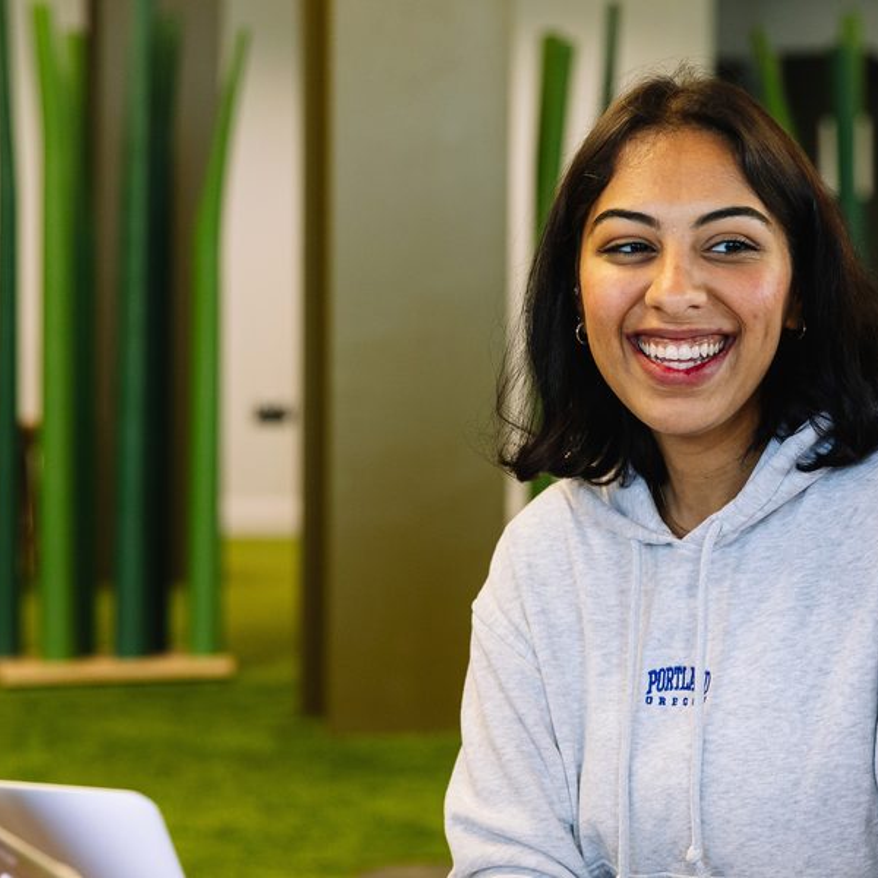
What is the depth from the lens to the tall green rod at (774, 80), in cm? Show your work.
Edges: (762, 28), (783, 128)
True size across the line of sight ≈ 21.3 cm
Size in the image = sqrt((783 - 762)^2 + (128 - 28)^2) = 102 px
Focal length ≈ 1990 px
Distance from the camera = focal length * true size / size in the image = 1990 * 21.3 / 102 = 415.6 cm
